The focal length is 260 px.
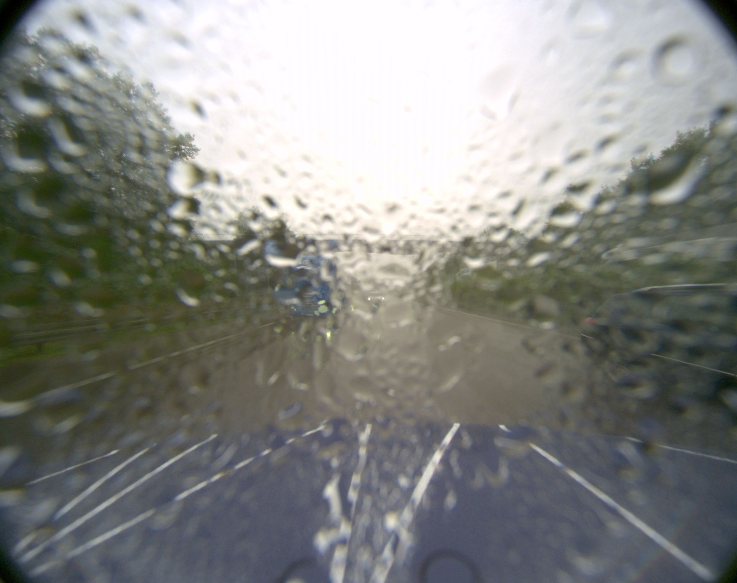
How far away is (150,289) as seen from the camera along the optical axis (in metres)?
16.8

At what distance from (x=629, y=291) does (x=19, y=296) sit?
2168cm

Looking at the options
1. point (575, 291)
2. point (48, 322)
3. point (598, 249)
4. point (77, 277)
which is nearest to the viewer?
point (575, 291)

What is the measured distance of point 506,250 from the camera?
6025 cm

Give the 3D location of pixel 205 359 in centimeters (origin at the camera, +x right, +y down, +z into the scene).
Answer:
(-443, 175, 697)

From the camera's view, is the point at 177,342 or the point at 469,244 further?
the point at 469,244

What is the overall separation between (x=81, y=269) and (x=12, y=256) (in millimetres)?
2619

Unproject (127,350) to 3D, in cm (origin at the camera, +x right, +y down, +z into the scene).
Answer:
(-795, 184, 849)

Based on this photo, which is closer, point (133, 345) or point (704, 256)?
point (133, 345)

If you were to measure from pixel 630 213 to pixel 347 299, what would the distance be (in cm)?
3505

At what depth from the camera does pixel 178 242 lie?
3164 cm

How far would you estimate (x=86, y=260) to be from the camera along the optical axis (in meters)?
16.2

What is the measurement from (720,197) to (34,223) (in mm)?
59086

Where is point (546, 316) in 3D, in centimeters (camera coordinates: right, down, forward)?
(153, 20, 225)

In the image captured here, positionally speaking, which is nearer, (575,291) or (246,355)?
(246,355)

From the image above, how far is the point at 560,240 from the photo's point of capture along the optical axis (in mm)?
43625

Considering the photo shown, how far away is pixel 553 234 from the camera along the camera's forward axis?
1739 inches

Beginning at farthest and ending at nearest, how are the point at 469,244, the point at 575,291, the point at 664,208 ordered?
the point at 469,244 → the point at 664,208 → the point at 575,291

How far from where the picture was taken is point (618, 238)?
3325cm

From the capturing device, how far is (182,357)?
24.1 ft

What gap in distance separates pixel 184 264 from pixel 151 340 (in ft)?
52.8

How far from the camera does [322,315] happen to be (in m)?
14.8

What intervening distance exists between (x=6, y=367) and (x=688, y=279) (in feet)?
56.4
